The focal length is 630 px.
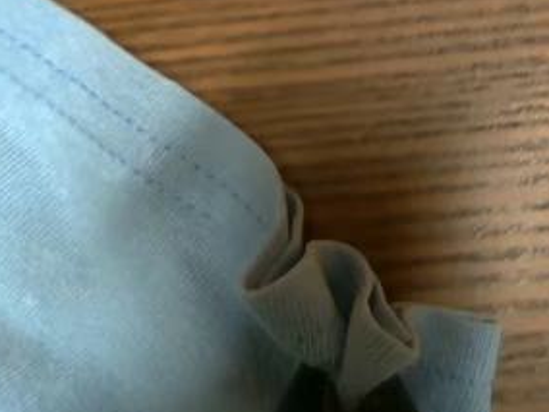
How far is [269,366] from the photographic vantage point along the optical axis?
0.351ft

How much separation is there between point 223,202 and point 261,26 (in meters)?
0.031

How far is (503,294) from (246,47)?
6.0 cm

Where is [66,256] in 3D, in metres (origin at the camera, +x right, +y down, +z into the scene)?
(-0.035, 0.008, 0.113)

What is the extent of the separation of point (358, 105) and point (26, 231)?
0.061 meters

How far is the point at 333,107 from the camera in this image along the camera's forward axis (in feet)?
0.349

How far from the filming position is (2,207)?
115 millimetres

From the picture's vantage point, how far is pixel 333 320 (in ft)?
0.340

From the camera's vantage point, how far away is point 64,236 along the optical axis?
0.371 feet

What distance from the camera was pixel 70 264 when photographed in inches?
4.44

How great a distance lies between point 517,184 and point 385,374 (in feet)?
0.125

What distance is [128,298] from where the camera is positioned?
11.1 cm

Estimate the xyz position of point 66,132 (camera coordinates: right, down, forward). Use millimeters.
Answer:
(-35, -13, 113)

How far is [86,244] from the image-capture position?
112mm

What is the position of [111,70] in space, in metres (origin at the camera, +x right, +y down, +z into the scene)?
(-0.028, -0.024, 0.113)

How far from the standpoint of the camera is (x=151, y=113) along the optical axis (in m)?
0.111

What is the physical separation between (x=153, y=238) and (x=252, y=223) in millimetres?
17
